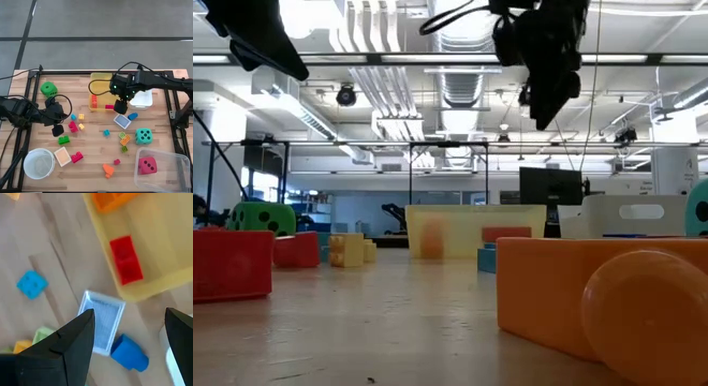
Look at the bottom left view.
The forward distance from the fingertips along the gripper's pointing direction to the red plastic block at (126, 260) is 14.2 centimeters.
According to the wrist camera, the red plastic block at (126, 260) sits relative to the claw's center line at 0.7 centimeters up.
